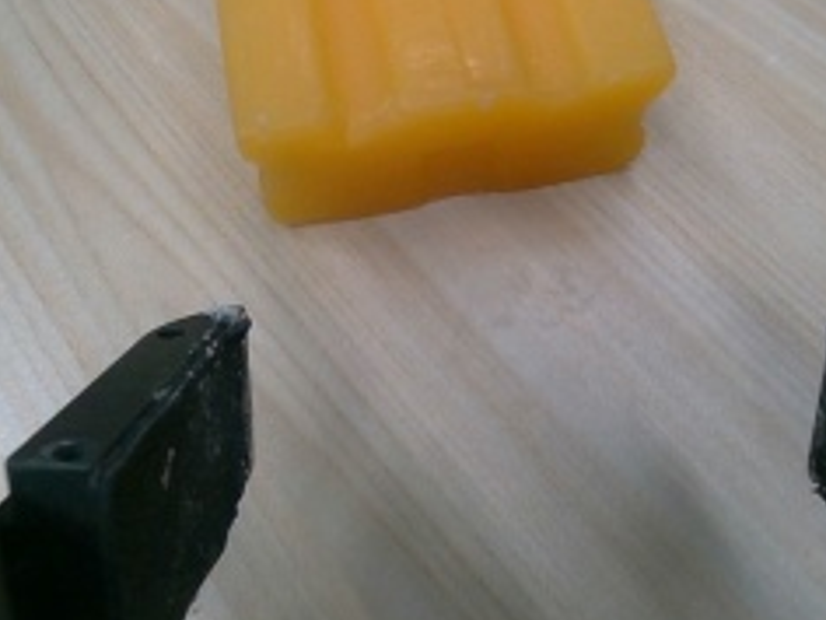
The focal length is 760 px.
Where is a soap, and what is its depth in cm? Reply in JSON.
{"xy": [449, 64], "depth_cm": 12.3}
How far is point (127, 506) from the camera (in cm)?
6.4
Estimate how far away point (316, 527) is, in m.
0.124
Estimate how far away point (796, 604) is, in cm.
12.2
